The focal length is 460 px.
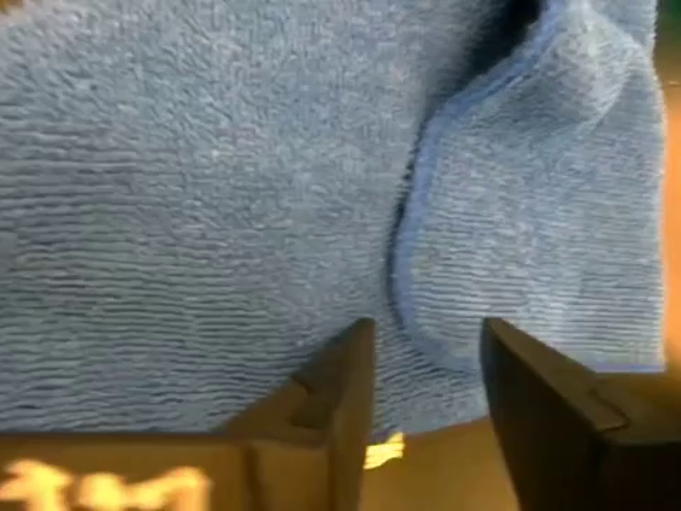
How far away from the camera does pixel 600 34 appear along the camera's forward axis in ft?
0.37

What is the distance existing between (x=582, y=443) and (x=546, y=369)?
16mm

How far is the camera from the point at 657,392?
0.17 meters

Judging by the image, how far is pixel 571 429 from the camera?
0.06 m

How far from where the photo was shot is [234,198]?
0.303ft

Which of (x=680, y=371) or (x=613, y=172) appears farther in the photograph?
(x=680, y=371)

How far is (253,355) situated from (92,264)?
0.114ft

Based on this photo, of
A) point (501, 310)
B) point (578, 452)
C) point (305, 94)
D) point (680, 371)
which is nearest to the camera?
point (578, 452)

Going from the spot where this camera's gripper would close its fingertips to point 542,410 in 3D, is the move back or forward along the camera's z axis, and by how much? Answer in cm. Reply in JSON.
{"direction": "back", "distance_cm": 3.8}

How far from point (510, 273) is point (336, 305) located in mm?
51

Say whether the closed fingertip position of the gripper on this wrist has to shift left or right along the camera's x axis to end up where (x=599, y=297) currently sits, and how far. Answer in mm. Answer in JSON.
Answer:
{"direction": "right", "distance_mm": 64}

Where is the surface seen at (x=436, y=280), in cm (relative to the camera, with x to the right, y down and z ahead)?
(2.4, 0.6, 11.4)

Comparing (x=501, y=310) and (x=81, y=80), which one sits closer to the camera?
(x=81, y=80)

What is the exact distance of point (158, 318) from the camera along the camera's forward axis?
0.292 feet

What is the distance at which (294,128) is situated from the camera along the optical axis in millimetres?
97

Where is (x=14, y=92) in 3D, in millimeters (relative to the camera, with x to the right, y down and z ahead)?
(-50, -25, 76)

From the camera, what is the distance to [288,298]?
0.10 m

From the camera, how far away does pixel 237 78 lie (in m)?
0.09

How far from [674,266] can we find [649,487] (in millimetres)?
152

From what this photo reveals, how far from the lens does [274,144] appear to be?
95 mm

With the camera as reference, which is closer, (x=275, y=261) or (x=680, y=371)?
(x=275, y=261)

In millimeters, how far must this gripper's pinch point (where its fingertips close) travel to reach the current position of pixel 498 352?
21

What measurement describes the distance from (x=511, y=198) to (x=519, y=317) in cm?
3.4

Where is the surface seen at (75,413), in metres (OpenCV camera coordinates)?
(-0.046, 0.028, 0.085)

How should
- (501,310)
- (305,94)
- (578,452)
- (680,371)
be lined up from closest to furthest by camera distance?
1. (578,452)
2. (305,94)
3. (501,310)
4. (680,371)

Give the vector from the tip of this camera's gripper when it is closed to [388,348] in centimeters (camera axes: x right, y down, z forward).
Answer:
(-0.9, 0.4, 0.5)

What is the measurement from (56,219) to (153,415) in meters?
0.04
